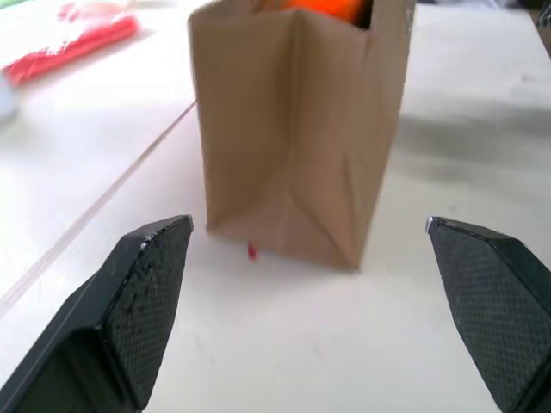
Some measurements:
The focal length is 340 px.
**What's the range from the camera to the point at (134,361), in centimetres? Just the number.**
6.4

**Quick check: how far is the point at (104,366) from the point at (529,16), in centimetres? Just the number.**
71.8

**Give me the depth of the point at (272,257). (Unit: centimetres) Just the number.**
22.4

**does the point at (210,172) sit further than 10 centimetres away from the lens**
Yes

